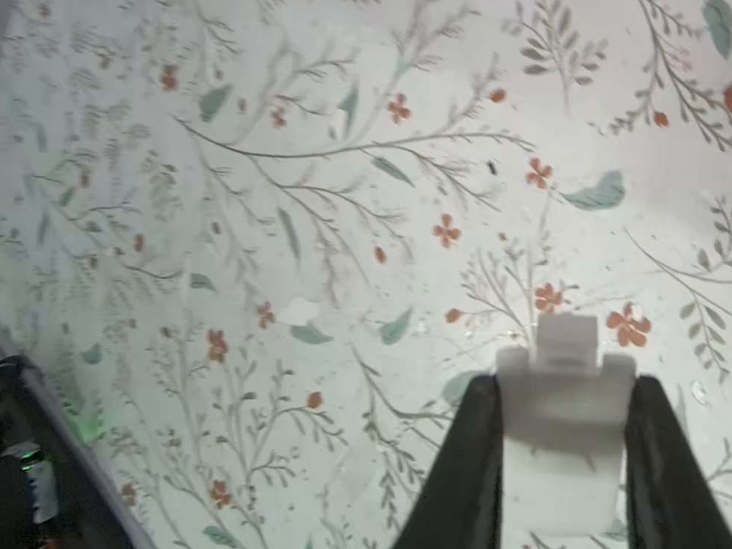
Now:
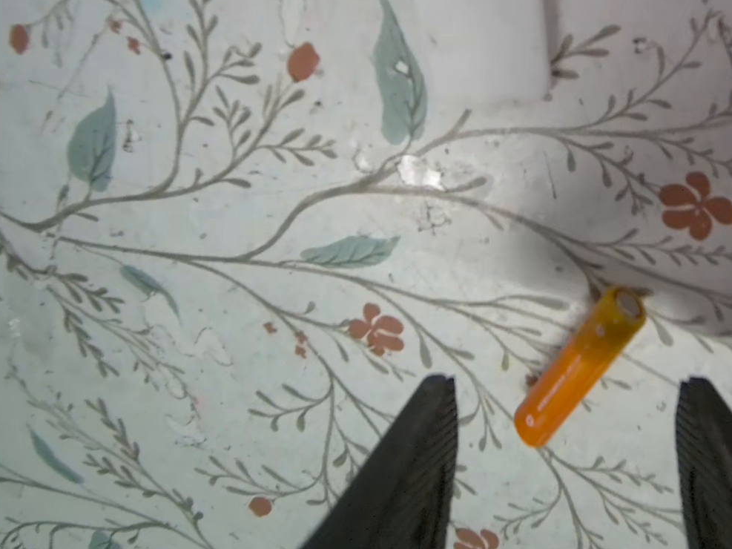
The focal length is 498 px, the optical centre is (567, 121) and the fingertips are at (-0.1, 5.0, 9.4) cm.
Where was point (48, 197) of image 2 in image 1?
[418, 402]
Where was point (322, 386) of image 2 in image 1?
out of view
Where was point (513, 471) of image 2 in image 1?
out of view
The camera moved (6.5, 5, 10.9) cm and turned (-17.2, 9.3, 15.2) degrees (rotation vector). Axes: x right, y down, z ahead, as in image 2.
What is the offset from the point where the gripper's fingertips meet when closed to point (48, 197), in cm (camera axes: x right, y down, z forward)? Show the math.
Match in image 1: (418, 402)
Lens distortion: small
Without the rotation = (418, 402) rotated by (17.2, -9.3, -15.2) degrees = (406, 275)
Parallax in x = 406 - 48 = 358 px
Pixels from centre = 406 - 567 = -161 px
Depth = (focal length * move right - pixels from centre * move ahead) / parallax = (498 * 6.5 - (-161) * 10.9) / 358 = (3237 - (-1754.9)) / 358 = 4991.9 / 358 = 13.9 cm
Right of the camera: about -14.6 cm
Down from the camera: about 2.0 cm
Offset = (right, down, depth) - fingertips = (-14.6, 2.0, 13.9) - (-0.1, 5.0, 9.4) = (-14.5, -3.0, 4.5) cm
Is that point where the fingertips would close? no
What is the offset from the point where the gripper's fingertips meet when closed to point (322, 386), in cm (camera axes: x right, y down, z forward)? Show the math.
Match in image 1: out of view, so can't triangulate
Estimated depth: about 14.1 cm
Right of the camera: about -7.0 cm
Down from the camera: about 7.0 cm
Offset = (right, down, depth) - fingertips = (-7.0, 7.0, 14.1) - (-0.1, 5.0, 9.4) = (-6.9, 2.0, 4.7) cm
Is that point where the fingertips would close? no
